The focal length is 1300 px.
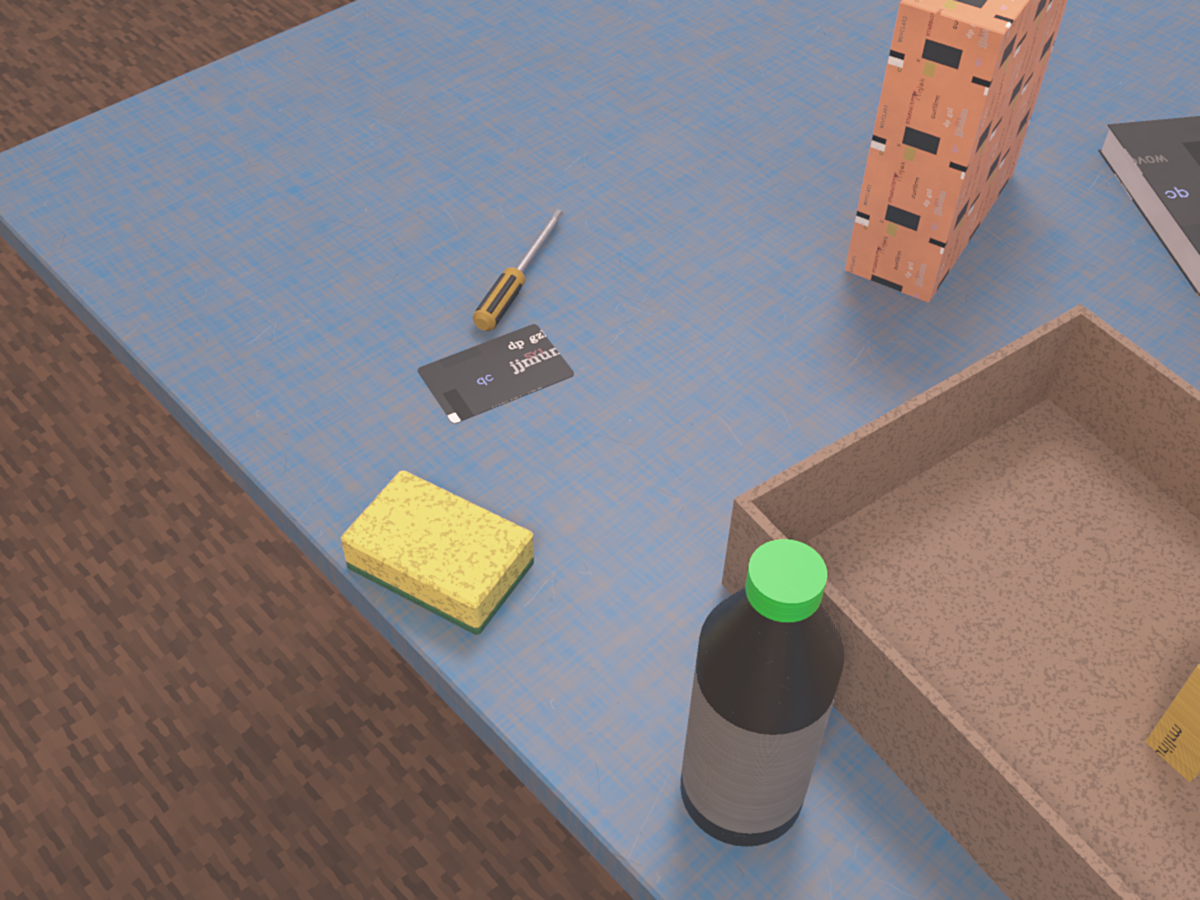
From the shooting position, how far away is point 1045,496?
756 mm

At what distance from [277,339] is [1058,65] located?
668 mm

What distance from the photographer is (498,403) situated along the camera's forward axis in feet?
2.629

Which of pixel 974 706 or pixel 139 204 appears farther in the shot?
pixel 139 204

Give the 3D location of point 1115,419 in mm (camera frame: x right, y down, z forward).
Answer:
(305, -18, 767)

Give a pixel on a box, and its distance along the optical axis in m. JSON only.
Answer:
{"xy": [947, 133], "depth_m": 0.775}

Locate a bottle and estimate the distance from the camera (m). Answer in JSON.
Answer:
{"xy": [761, 698], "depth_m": 0.519}

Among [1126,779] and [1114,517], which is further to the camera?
[1114,517]

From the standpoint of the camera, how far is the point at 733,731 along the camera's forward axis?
0.540 meters

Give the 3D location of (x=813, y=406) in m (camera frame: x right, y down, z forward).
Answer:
(0.133, -0.027, 0.804)

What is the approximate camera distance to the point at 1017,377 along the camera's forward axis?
29.86 inches

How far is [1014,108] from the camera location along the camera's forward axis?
2.778 ft

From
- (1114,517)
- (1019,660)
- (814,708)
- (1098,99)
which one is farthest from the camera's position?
(1098,99)

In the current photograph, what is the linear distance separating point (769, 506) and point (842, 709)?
11.0 centimetres

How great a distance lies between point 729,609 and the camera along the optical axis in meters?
0.526

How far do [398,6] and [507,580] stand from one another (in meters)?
0.617

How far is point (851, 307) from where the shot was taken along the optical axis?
2.835ft

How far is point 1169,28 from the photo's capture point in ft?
3.597

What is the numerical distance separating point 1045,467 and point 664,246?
11.73 inches
